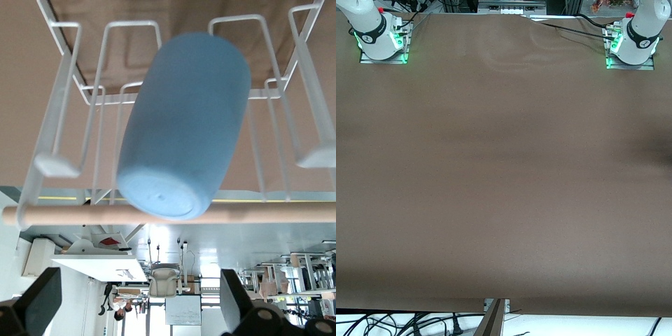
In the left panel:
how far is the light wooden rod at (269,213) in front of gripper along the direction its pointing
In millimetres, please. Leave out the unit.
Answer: 19
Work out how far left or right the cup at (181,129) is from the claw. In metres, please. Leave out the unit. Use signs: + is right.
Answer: +0.021
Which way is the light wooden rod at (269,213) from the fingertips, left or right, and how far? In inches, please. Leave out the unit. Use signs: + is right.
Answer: +3.3
